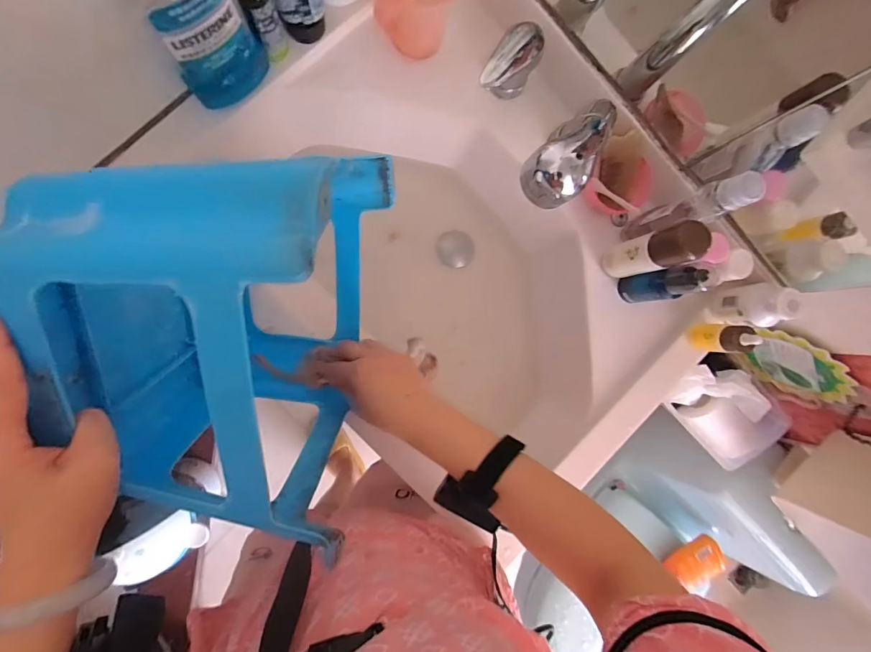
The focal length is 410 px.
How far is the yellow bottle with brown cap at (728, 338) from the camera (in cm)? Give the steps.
Edges: (685, 337), (762, 340)
Actual size ≈ 9.7 cm
Apparent size = √((762 - 685)² + (340 - 337)²) = 77 px
Distance = focal length × actual size / apparent size = 410 × 9.7 / 77 = 51.6 cm
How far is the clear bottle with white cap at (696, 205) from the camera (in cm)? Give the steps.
Edges: (623, 240), (764, 178)
Actual size ≈ 17.8 cm
Apparent size = √((764 - 623)² + (240 - 178)²) = 154 px
Distance = focal length × actual size / apparent size = 410 × 17.8 / 154 = 47.4 cm
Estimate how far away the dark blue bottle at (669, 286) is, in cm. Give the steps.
Edges: (618, 293), (711, 275)
Actual size ≈ 11.6 cm
Apparent size = √((711 - 618)² + (293 - 275)²) = 95 px
Distance = focal length × actual size / apparent size = 410 × 11.6 / 95 = 50.1 cm
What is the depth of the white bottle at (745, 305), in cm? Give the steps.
Edges: (708, 301), (800, 309)
Actual size ≈ 11.6 cm
Apparent size = √((800 - 708)² + (309 - 301)²) = 92 px
Distance = focal length × actual size / apparent size = 410 × 11.6 / 92 = 51.7 cm
